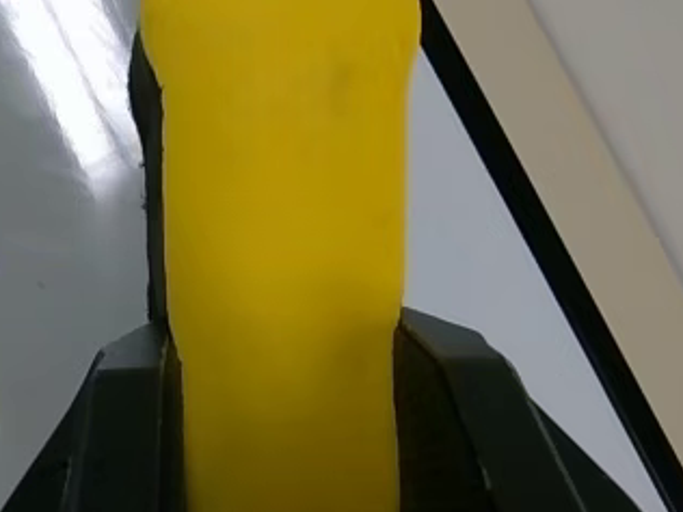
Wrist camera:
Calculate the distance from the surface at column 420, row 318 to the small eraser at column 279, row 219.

0.020m

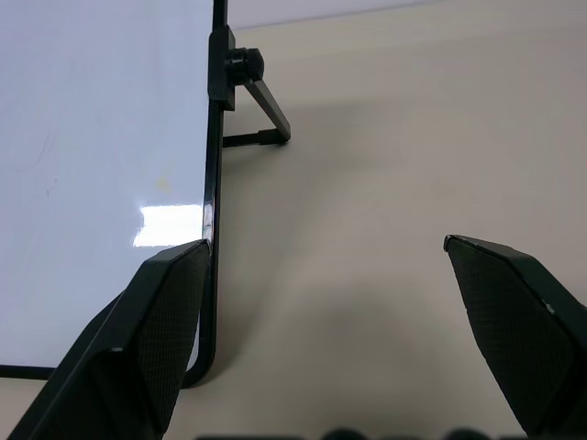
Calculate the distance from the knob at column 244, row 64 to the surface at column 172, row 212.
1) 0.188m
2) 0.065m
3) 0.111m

2

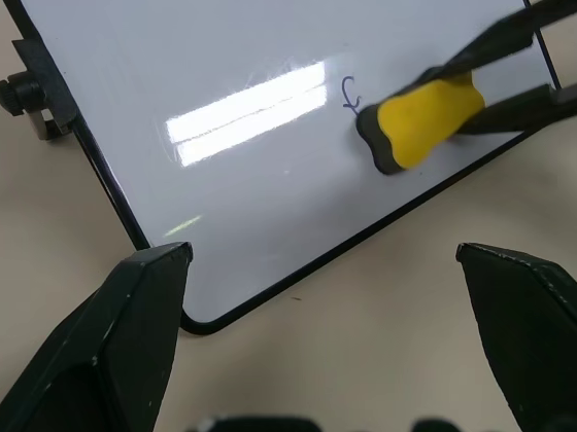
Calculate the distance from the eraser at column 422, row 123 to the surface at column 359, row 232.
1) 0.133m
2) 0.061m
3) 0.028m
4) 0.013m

2

